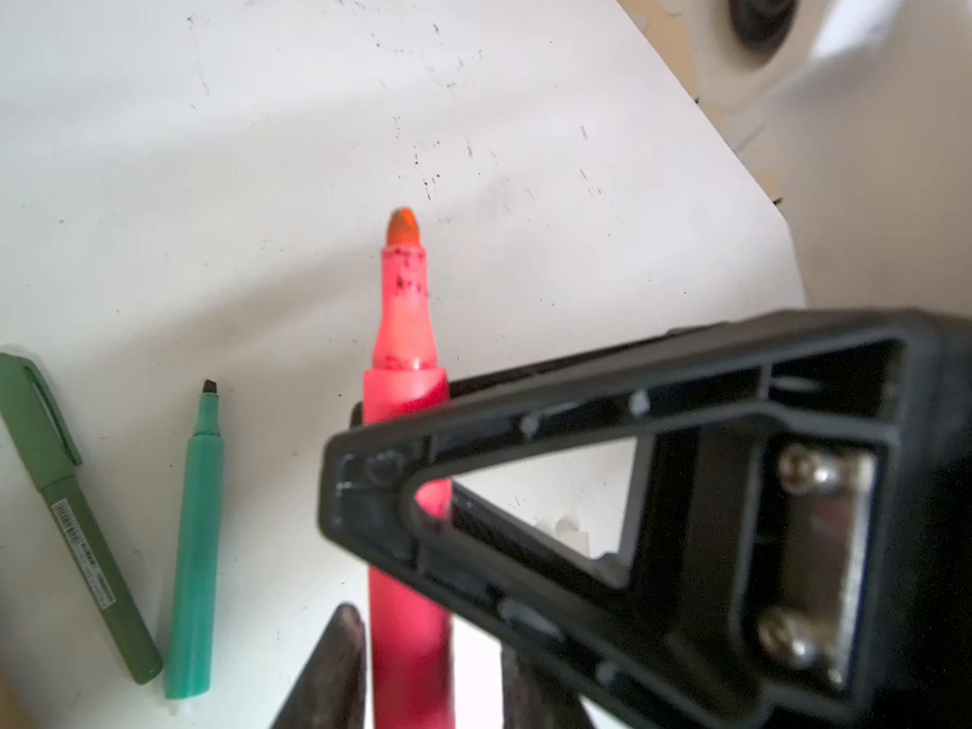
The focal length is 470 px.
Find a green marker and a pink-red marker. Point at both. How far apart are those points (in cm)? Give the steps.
Green marker: at (44, 444), depth ≈ 18.6 cm
Pink-red marker: at (406, 379), depth ≈ 8.2 cm
Difference in the image plane ≈ 15.1 cm
Depth difference = 18.6 - 8.2 = 10.4 cm
Straight-line distance = √(difference in the image plane² + depth difference²) = √(15.1² + 10.4²) = 18.3 cm
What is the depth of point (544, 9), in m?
0.434
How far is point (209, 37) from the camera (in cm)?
29.4
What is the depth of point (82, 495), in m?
0.186
